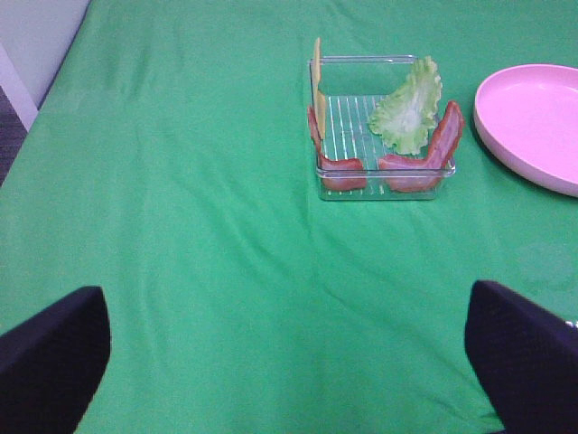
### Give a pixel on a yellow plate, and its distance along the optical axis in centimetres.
I can't tell, because I don't see any yellow plate.

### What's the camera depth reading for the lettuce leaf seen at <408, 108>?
The lettuce leaf seen at <408, 108> sits about 51.8 cm away.

